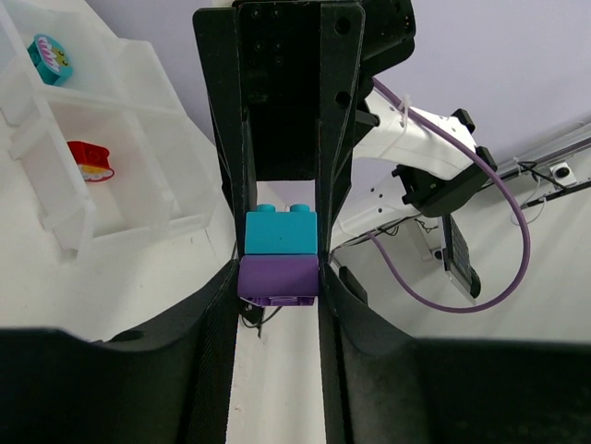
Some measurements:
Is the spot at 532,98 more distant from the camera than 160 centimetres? no
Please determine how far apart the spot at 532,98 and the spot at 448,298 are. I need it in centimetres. Straight line: 73.9 centimetres.
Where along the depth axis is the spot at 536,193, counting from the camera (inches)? I'd estimate 33.1 inches.
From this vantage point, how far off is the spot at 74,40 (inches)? Somewhere near 19.0 inches.
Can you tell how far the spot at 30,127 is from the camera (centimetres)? 38.5 centimetres.
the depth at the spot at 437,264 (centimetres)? Estimated at 100.3 centimetres.
